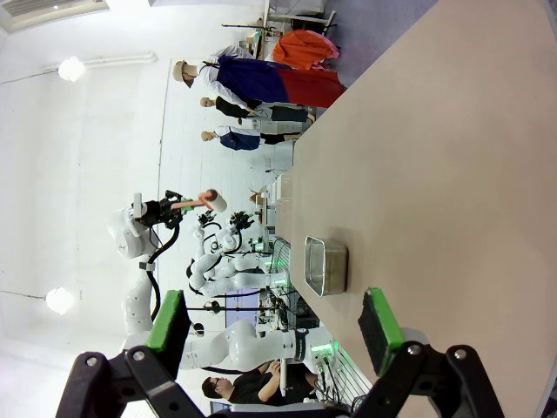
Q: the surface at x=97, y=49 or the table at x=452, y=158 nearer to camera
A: the table at x=452, y=158
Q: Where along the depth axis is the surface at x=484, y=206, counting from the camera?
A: approximately 0.28 m
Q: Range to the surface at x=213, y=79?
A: approximately 2.25 m
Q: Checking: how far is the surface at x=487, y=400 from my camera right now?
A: approximately 0.07 m
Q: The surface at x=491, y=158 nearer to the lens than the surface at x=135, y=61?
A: yes
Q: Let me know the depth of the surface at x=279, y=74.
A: approximately 2.33 m
